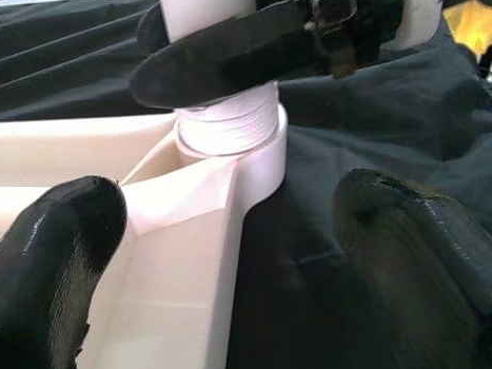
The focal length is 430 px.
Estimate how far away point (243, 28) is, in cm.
14.8
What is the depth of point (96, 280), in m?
0.085
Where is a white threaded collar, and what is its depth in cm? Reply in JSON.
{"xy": [230, 124], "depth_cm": 21.0}
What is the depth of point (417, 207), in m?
0.073
